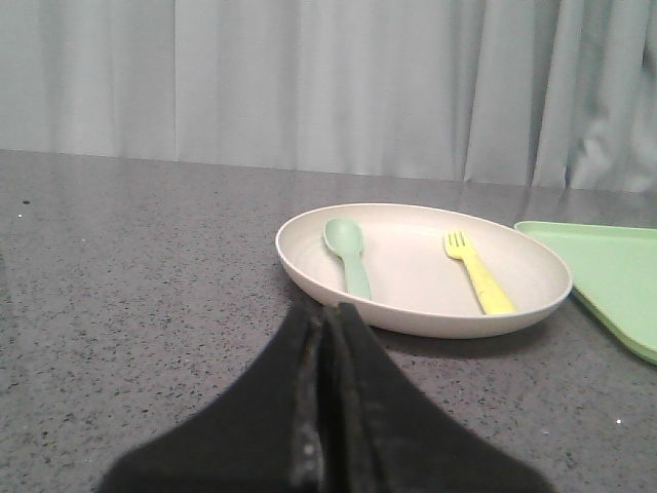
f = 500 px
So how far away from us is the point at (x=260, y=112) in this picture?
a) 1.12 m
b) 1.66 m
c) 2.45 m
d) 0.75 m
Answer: d
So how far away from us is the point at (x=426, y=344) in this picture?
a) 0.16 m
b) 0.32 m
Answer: b
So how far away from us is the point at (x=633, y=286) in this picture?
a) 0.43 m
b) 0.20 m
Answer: a
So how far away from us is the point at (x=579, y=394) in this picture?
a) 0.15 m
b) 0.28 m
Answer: b
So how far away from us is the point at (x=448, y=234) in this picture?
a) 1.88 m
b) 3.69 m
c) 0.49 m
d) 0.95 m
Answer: c
